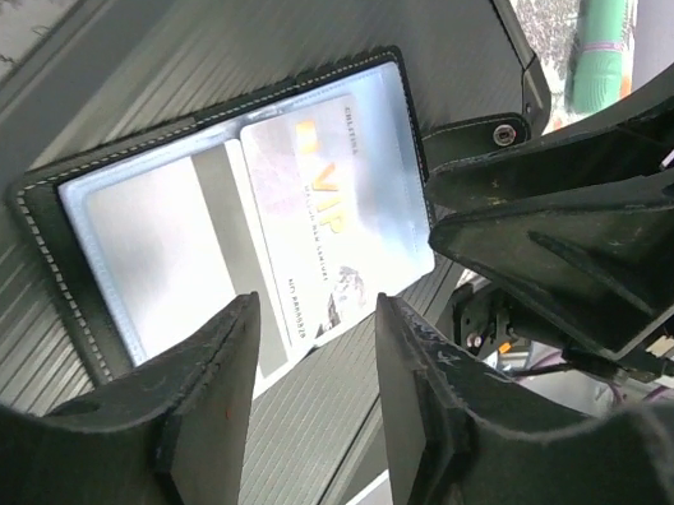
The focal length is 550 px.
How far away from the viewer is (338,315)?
220mm

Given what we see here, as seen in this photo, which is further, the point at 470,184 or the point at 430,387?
the point at 470,184

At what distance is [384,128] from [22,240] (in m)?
0.135

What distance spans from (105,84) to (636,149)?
0.184 m

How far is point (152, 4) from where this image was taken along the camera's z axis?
0.162 metres

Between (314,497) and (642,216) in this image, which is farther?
(314,497)

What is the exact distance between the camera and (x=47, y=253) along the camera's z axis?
0.147 m

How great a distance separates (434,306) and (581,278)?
90mm

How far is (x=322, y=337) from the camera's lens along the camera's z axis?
0.705 feet

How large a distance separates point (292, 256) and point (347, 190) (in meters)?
0.035

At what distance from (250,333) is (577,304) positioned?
0.440 ft

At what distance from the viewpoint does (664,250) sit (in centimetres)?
18.4

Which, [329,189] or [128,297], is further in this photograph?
[329,189]

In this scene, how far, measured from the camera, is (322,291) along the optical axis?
0.211 m

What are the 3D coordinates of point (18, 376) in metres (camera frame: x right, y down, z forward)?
(-0.088, 0.034, 0.150)

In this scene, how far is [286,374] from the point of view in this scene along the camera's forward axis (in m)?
0.217

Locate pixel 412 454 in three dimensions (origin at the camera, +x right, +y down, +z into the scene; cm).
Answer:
(1.2, 3.1, 8.6)

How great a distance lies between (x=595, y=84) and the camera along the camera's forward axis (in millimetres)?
548

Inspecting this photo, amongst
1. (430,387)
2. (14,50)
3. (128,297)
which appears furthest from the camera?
(14,50)

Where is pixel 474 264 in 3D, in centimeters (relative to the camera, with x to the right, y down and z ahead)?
(5.0, 0.4, 20.1)

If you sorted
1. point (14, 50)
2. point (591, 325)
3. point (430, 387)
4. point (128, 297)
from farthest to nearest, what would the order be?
1. point (14, 50)
2. point (591, 325)
3. point (128, 297)
4. point (430, 387)

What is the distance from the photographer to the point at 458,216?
0.194m

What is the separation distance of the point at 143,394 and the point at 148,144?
0.100m
